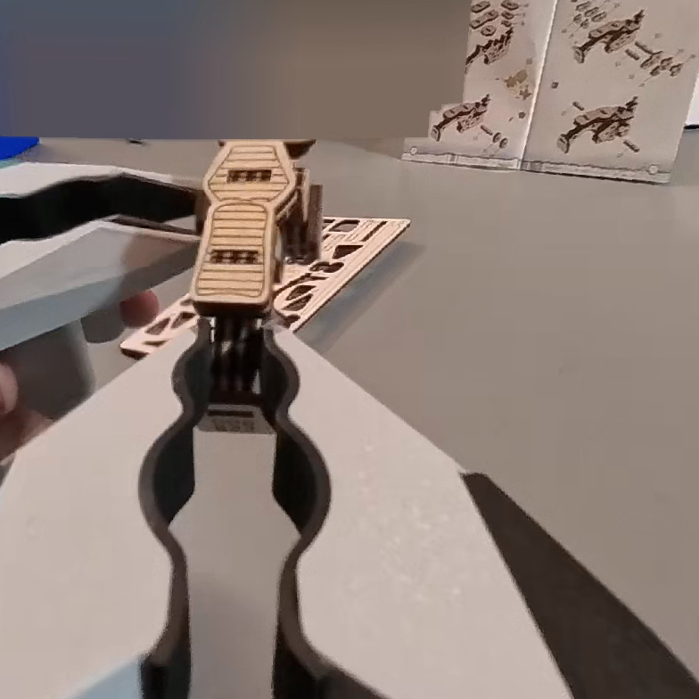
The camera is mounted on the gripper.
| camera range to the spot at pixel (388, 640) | 7.2 centimetres |
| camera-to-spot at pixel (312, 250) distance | 16.6 centimetres |
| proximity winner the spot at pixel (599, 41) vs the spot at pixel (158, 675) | The spot at pixel (158, 675) |
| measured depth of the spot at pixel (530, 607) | 7.8 centimetres |
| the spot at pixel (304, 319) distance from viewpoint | 35.9 centimetres |
